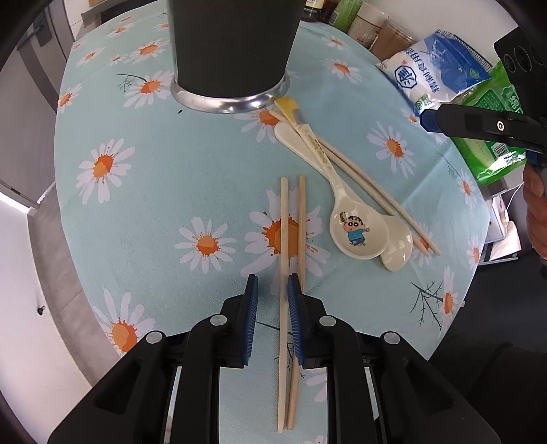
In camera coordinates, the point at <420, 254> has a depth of 162 millimeters.
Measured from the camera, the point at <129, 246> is 120 millimeters away.
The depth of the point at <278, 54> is 126 millimeters.
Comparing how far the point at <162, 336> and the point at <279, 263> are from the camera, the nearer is the point at <162, 336>.
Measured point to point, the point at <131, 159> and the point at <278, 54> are 144 millimeters apart.
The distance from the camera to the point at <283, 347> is 123 millimeters.
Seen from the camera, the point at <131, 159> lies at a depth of 133 millimeters.
